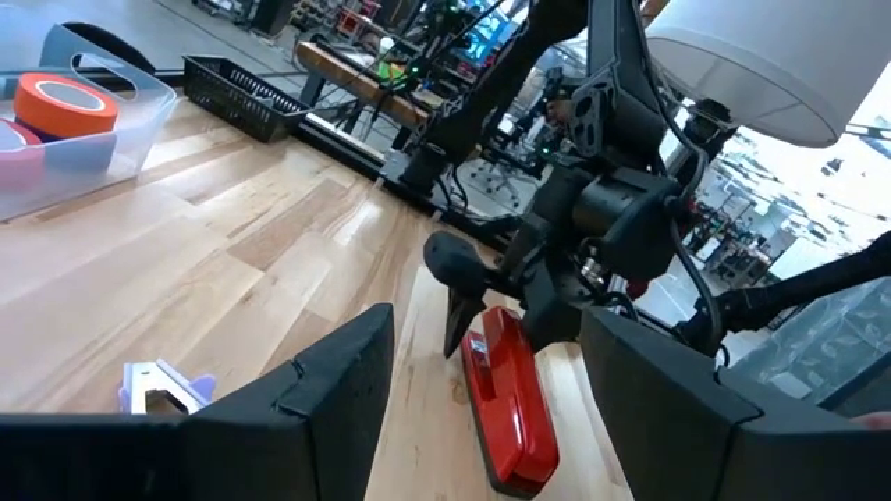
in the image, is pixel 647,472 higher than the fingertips No.
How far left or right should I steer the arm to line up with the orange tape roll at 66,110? I'd say 30.2 centimeters to the left.
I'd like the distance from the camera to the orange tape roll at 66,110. It's roughly 33.9 centimeters from the lens.
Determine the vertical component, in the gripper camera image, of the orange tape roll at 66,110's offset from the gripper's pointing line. Looks like 4.3 centimeters up.
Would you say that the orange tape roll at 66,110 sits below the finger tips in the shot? No.
